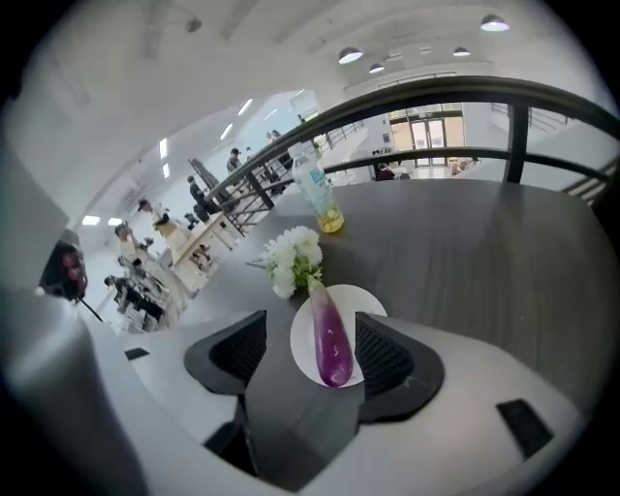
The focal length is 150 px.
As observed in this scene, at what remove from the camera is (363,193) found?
1.419 feet

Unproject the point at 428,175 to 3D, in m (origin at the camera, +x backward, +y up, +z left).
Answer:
(-4.683, 2.741, -4.797)

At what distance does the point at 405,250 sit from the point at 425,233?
56mm

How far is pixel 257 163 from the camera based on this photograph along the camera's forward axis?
2.689ft

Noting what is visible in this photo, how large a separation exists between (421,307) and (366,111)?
557mm

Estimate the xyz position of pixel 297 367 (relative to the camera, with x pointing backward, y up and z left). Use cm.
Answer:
(-18.4, -19.0, 1.9)

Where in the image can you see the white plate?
(302, 334)

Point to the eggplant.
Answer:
[329, 342]

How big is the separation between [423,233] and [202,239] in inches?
72.29

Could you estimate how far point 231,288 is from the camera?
0.410 metres

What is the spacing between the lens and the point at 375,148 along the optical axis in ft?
18.675

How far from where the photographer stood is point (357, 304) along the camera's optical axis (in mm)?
208

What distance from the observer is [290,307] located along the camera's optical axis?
10.75 inches

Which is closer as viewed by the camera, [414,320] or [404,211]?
[414,320]

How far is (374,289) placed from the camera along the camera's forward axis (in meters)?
0.221

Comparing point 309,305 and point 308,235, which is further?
point 308,235

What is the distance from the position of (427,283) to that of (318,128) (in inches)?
24.41

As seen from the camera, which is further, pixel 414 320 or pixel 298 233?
pixel 298 233

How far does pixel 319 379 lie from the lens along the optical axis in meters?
0.151
